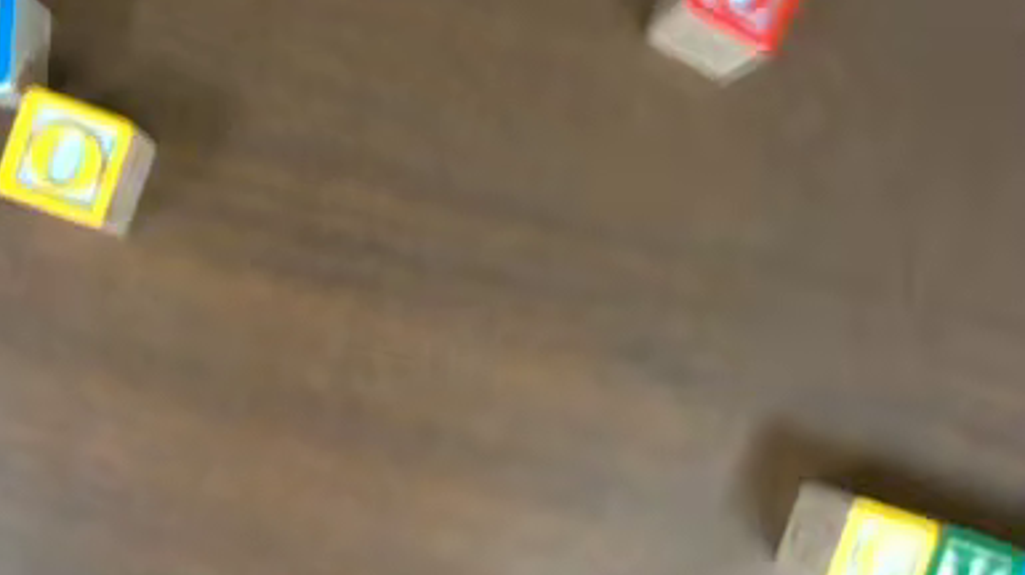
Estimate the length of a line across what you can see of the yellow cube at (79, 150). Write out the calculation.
True span ≈ 3.2 cm
Endpoints: (56, 217), (95, 107)
Span in pixels = √((95 − 56)² + (217 − 107)²) = 117 px
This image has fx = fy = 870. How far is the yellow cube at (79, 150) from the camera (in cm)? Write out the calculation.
Depth = focal length × true span / span in pixels = 870 × 3.2 / 117 = 23.8 cm
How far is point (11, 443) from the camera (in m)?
0.27
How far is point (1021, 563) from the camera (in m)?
0.27
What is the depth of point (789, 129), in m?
0.29
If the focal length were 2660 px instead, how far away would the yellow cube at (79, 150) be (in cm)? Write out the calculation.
Depth = focal length × true span / span in pixels = 2660 × 3.2 / 117 = 72.8 cm
